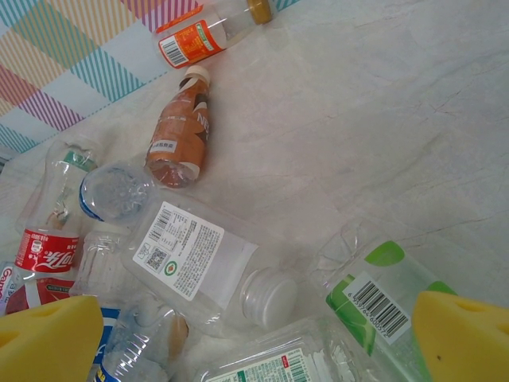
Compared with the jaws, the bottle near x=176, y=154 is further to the left in the image.
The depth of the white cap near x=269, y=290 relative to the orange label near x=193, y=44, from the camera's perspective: closer.
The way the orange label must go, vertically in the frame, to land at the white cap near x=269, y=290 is down.
